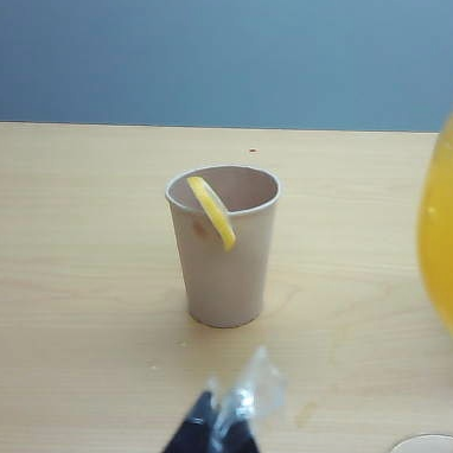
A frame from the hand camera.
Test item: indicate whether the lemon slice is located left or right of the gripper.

Left

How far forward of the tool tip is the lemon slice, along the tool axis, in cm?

18.4 centimeters

